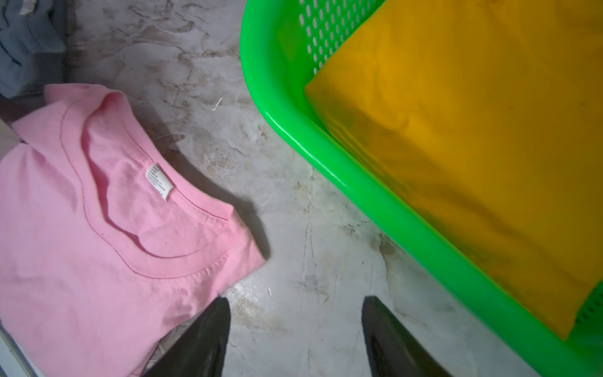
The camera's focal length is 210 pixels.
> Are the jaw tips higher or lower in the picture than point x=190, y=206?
lower
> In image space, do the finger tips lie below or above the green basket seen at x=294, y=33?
below
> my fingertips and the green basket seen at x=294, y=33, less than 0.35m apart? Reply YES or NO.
YES
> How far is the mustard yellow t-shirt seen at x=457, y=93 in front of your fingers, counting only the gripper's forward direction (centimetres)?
around 12.2cm
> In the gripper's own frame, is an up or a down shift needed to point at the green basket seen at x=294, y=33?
up
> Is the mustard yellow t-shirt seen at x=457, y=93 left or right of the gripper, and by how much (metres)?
right: 0.127m
